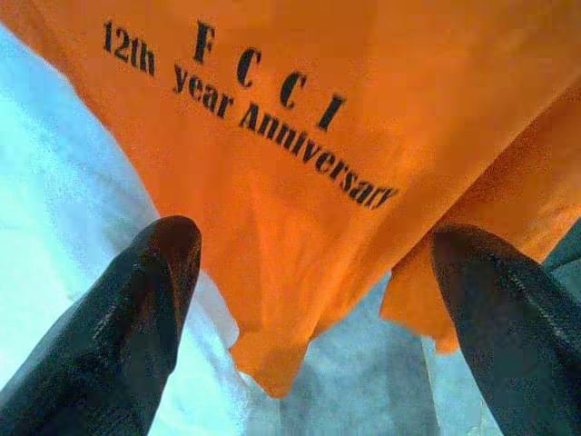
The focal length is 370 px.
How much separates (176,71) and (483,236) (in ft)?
0.738

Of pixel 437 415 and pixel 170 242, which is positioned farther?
pixel 437 415

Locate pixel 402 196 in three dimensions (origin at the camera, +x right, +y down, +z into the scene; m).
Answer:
(0.071, -0.014, 0.241)

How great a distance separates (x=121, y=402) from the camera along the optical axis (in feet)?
0.207

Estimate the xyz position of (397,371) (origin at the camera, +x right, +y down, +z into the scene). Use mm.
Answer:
(219, 324, 782)

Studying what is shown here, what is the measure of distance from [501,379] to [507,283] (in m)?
0.019

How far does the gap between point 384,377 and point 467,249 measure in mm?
772

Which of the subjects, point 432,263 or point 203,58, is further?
point 203,58

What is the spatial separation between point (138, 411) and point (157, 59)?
0.232 meters

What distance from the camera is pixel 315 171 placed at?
259 mm

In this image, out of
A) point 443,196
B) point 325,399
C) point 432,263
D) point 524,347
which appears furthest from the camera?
point 325,399

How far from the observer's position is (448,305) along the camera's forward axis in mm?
96

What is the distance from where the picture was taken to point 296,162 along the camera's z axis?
0.262 meters

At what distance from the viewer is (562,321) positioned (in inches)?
2.43

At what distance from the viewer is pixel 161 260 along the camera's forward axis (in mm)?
75

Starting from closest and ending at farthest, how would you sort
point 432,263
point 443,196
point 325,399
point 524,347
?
point 524,347 → point 432,263 → point 443,196 → point 325,399

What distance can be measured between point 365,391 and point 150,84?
0.707 meters

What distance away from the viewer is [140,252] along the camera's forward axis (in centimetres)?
7.5

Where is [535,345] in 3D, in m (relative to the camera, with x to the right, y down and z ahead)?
(0.042, 0.022, 0.064)

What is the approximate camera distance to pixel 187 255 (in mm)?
87

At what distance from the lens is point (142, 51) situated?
24.3 centimetres
